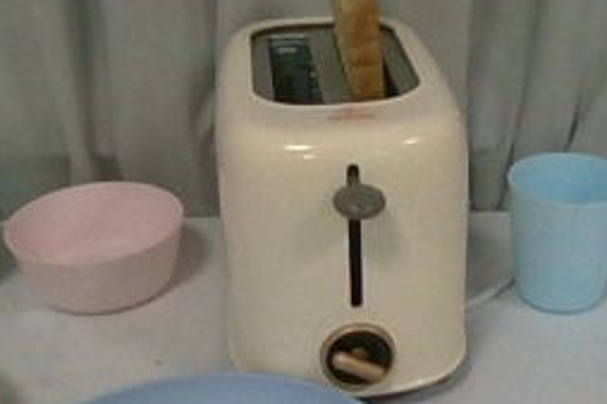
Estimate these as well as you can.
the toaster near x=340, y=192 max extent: 18.1 cm.
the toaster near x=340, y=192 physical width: 12.7 cm.
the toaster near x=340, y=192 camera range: 44.9 cm.
